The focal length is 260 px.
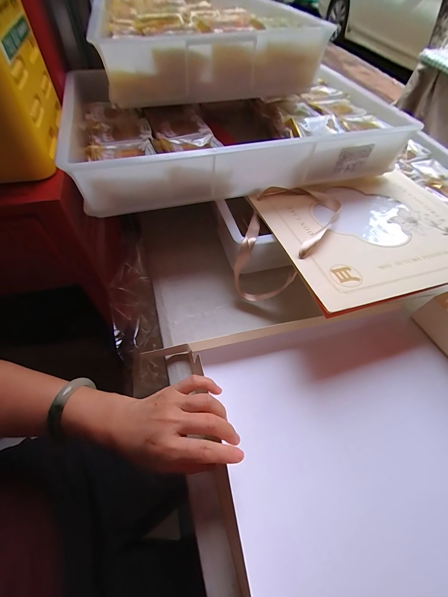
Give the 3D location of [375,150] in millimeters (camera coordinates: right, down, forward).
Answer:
(276, -270, 476)

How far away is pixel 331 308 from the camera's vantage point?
32.7 centimetres

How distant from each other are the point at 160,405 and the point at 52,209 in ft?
1.103

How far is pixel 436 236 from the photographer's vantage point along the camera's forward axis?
1.435 feet

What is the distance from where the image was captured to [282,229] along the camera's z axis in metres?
0.421

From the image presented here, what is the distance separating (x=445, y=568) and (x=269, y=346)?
12.10 inches

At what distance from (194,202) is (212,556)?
47.7cm

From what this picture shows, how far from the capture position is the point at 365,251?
15.86 inches

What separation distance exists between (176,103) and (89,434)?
0.557 m

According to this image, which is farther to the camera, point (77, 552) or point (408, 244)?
point (408, 244)

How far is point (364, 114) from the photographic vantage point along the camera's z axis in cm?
53.2

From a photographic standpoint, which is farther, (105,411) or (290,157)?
(290,157)

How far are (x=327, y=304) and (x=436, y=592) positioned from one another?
0.322 meters

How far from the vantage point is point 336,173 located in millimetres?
496

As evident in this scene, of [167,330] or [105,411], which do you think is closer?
[105,411]

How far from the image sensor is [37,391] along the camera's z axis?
30.2 cm

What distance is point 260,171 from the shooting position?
441 millimetres

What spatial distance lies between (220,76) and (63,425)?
59.8 centimetres

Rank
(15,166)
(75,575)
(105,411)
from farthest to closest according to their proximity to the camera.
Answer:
1. (15,166)
2. (75,575)
3. (105,411)

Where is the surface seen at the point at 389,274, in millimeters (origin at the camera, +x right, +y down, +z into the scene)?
(236, -34, 372)

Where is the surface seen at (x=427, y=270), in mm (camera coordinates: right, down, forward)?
(296, -41, 381)

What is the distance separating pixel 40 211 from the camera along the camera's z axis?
1.278 feet

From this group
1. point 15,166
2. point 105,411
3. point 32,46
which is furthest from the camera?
point 32,46
